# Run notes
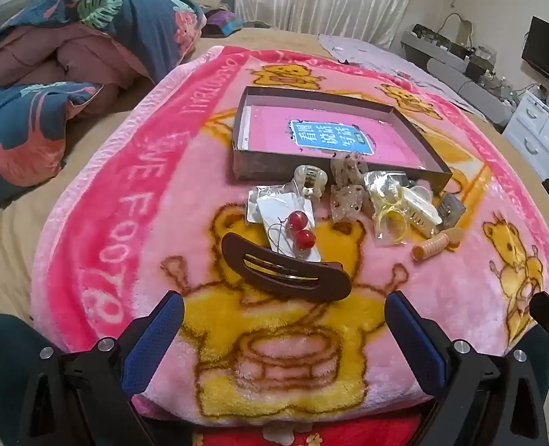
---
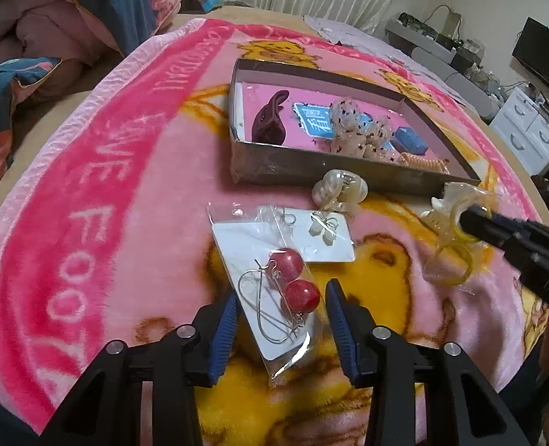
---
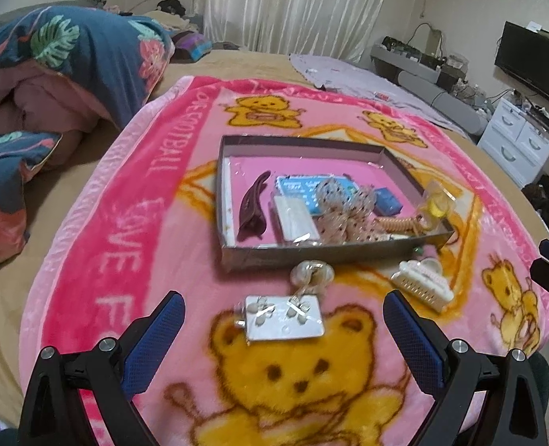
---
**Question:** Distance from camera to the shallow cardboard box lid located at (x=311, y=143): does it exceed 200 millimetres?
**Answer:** yes

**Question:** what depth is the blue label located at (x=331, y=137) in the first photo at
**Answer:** 356 millimetres

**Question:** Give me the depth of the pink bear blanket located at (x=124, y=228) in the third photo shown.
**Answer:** 256 millimetres

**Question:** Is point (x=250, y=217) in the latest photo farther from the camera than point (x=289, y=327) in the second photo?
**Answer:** yes

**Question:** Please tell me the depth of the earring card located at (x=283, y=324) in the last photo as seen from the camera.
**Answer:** 190 millimetres

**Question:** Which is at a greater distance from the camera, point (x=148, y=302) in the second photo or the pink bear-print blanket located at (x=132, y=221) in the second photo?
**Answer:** the pink bear-print blanket located at (x=132, y=221) in the second photo

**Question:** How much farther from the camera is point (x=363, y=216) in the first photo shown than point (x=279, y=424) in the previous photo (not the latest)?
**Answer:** 153 millimetres

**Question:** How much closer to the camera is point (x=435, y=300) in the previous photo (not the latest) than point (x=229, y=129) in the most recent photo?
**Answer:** 299 millimetres

